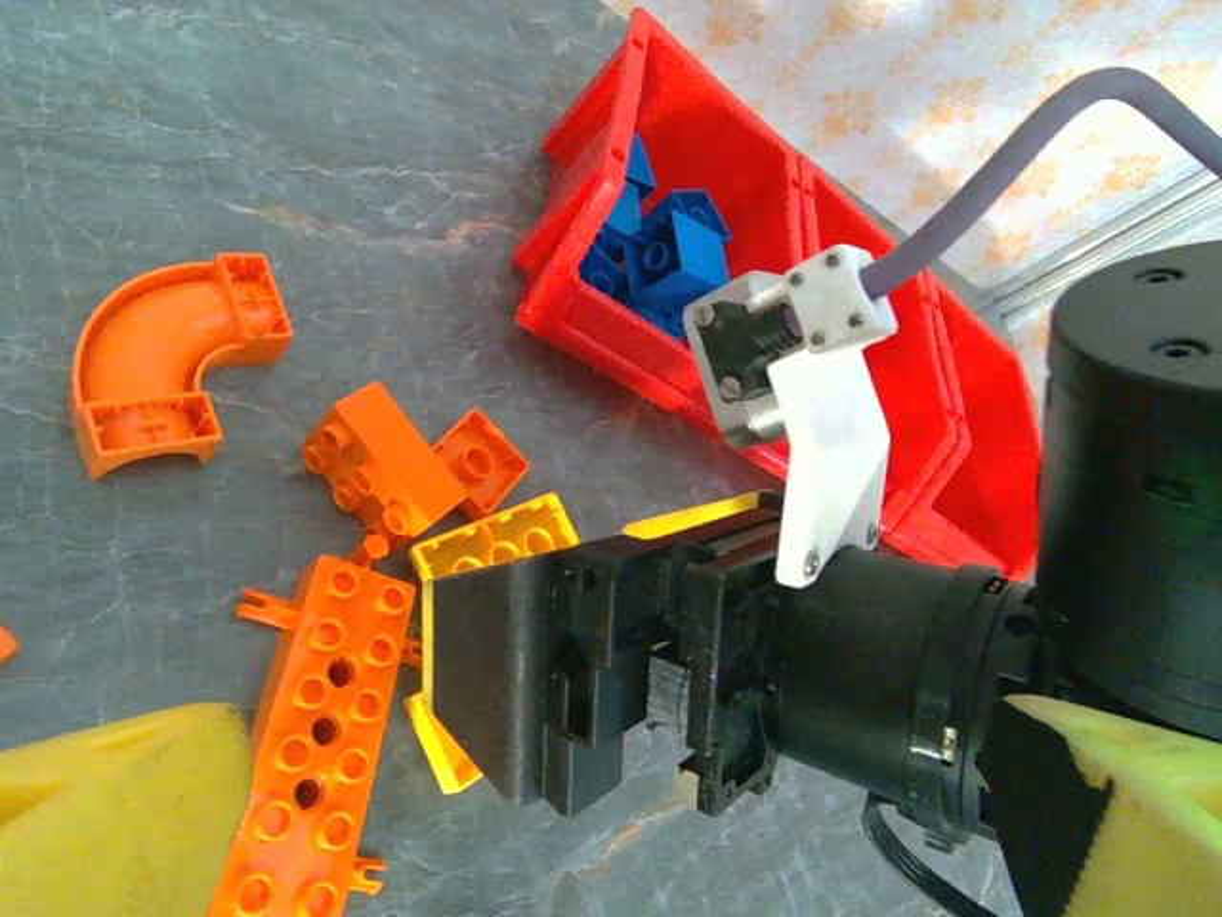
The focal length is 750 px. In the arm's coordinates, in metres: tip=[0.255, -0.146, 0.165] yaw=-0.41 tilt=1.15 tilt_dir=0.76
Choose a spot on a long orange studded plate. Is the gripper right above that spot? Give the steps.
Long orange studded plate: pixel (323, 747)
Going straight down, the gripper lands at: (259, 823)
Offset right in the image ~ 0.012 m
Offset up in the image ~ 0.019 m
Image right, in the arm's axes = (cos(yaw), sin(yaw)) = (cos(-0.41), sin(-0.41)) = (0.917, -0.399)
Image up, in the arm's axes = (-sin(yaw), cos(yaw)) = (0.399, 0.917)
Move = offset right * image right + offset up * image up = 0.012 * (0.917, -0.399) + 0.019 * (0.399, 0.917) = (0.019, 0.013) m
Target = tip + move = (0.255, -0.146) + (0.019, 0.013) = (0.274, -0.133) m
Length of the move = sqrt(0.019**2 + 0.013**2) = 0.023 m
Lined up (within 0.02 m)? 0.023 >= 0.02, so no
